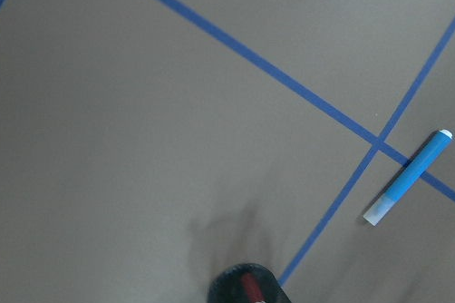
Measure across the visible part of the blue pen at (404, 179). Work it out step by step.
Real size ≈ 13.1 cm
Endpoints: (368, 220), (448, 131)
Size in the image = √((448 − 368)² + (220 − 131)²) = 120 px
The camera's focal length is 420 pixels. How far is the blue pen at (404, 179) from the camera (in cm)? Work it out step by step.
Distance from the camera = focal length × real size / size in the image = 420 × 13.1 / 120 = 45.9 cm
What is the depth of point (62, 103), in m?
0.39
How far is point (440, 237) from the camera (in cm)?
50.2
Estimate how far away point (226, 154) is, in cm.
42.8
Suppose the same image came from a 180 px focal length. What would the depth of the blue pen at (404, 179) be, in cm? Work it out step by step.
Distance from the camera = focal length × real size / size in the image = 180 × 13.1 / 120 = 19.6 cm
